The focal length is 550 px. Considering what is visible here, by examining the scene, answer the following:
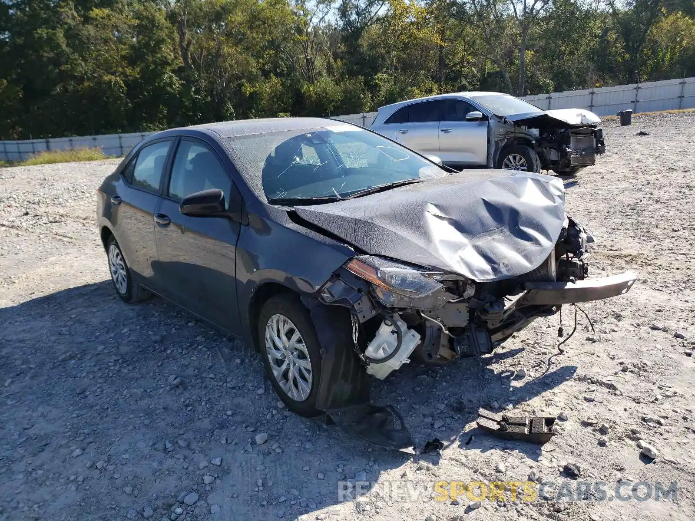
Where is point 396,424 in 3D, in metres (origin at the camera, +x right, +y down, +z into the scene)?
(0.28, 0.95, 3.19)

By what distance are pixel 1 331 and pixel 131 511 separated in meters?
3.45

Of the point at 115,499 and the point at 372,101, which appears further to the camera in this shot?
the point at 372,101

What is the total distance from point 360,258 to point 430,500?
129 centimetres

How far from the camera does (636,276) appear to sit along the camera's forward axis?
3822 mm

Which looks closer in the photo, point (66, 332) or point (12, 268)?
point (66, 332)

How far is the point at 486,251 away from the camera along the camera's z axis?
3273mm

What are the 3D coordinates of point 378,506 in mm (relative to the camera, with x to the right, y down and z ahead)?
(154, 1237, 2785)

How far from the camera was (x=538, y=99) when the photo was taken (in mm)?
24719

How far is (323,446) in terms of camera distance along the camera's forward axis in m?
3.30

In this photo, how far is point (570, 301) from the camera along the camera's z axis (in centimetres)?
351

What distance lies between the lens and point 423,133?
11.1m

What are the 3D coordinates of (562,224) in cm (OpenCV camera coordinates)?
(145, -24, 373)

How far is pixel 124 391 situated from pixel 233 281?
4.04 ft

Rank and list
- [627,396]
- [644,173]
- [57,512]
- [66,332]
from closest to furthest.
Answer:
1. [57,512]
2. [627,396]
3. [66,332]
4. [644,173]

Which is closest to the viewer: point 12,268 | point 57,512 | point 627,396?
point 57,512

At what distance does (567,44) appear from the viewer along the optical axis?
121 ft

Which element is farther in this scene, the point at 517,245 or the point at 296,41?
the point at 296,41

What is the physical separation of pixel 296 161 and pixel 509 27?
36617 millimetres

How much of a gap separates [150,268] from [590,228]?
18.1 feet

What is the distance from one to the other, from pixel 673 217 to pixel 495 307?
5.22 metres

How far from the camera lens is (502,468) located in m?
2.97

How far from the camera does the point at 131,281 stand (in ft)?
18.4
